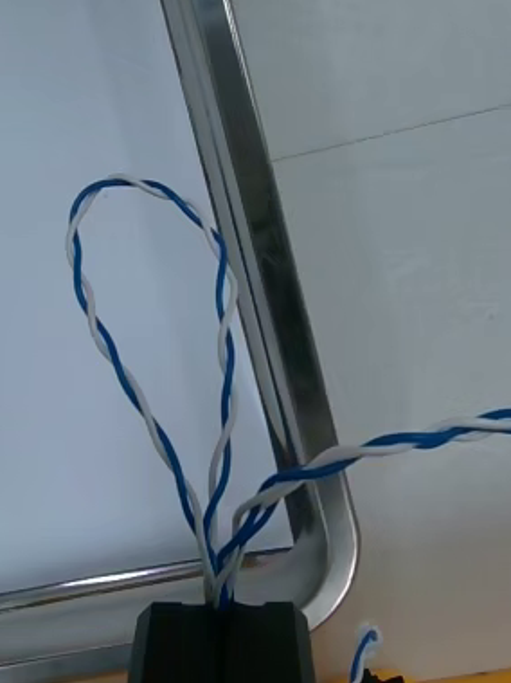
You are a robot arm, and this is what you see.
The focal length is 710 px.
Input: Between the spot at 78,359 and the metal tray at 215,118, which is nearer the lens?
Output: metal tray at 215,118
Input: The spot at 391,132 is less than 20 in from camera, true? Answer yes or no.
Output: yes
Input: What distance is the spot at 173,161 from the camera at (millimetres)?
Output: 244
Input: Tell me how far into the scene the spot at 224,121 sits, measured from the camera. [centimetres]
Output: 21
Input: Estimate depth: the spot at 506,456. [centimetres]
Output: 27
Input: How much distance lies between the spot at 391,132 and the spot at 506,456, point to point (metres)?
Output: 0.13
